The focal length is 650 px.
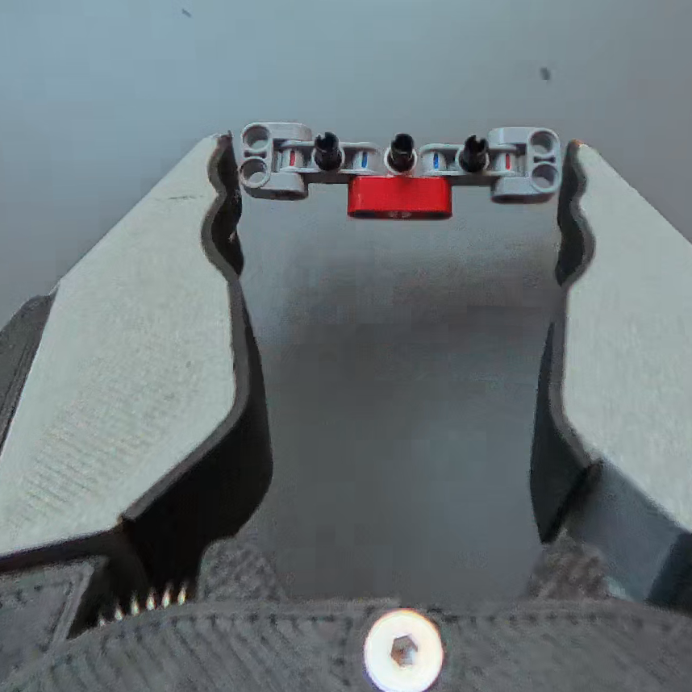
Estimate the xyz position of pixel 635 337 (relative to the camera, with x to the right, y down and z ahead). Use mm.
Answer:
(38, -2, 83)

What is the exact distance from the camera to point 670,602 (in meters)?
0.07

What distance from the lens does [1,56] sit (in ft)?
0.63

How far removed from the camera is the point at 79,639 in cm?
5.9

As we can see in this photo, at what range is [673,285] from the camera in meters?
0.09

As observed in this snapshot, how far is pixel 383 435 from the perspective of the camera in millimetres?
162

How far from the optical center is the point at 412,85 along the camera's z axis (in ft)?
0.57

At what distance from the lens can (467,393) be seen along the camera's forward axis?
0.16 meters

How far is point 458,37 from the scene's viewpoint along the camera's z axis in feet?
0.57

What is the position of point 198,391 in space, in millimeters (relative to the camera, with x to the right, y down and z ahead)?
(-17, 4, 81)

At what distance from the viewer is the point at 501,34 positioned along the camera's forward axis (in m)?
0.17
